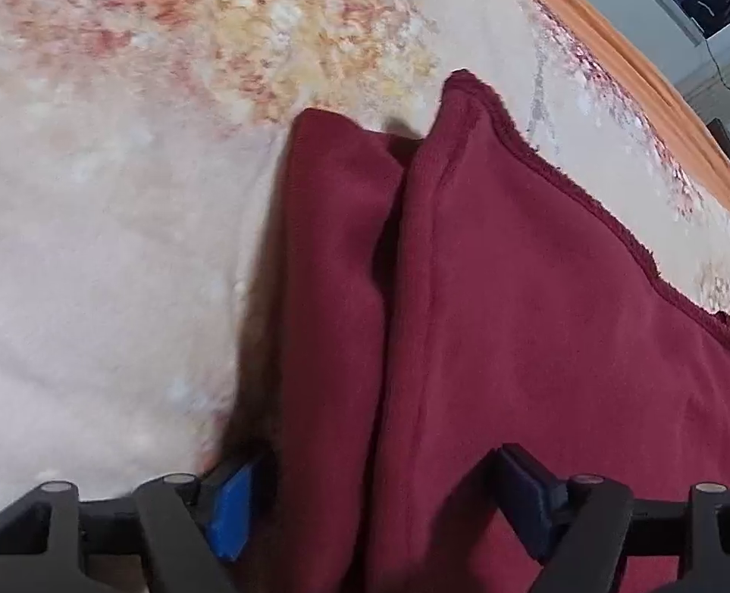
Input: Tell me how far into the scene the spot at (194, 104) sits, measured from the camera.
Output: 134 millimeters
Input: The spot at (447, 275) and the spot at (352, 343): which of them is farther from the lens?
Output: the spot at (447, 275)
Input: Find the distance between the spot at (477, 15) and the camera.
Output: 249 millimeters
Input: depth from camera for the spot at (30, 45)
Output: 108 millimeters
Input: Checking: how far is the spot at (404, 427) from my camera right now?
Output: 121 millimeters
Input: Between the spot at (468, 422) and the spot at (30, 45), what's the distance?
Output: 144 millimeters
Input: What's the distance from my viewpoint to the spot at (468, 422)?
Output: 136 millimeters
